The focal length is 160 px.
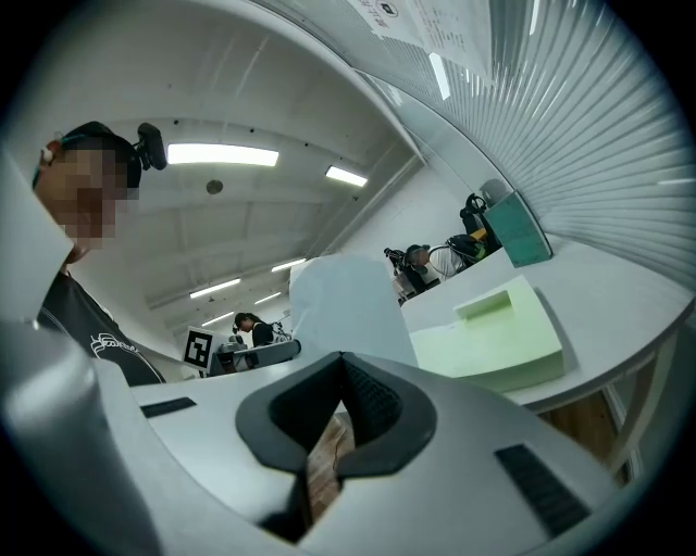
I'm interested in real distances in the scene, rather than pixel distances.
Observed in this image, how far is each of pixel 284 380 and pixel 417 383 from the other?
61mm

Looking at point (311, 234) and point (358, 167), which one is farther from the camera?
point (311, 234)

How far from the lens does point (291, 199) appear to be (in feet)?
12.55

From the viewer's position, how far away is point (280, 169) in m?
2.90

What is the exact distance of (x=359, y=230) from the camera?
5.47 meters

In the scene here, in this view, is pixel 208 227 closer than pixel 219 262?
Yes

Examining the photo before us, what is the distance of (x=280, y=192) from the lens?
11.224ft

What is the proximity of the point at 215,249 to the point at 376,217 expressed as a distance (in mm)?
4701

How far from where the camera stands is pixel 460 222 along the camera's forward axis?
351.1 cm

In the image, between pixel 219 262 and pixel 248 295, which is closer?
pixel 219 262

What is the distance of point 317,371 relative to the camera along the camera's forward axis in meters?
0.08

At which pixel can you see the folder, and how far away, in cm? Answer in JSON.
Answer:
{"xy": [488, 330], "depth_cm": 33.9}

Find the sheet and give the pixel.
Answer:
[343,305]

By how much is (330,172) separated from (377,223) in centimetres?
275.9

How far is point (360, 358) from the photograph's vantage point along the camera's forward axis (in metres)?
0.10

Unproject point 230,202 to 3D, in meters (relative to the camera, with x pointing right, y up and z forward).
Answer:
(-2.384, 1.462, 2.816)

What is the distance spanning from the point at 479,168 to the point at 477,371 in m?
1.32

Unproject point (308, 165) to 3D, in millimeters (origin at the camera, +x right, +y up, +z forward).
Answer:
(-829, 2378, 3192)

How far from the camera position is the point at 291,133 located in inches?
91.34
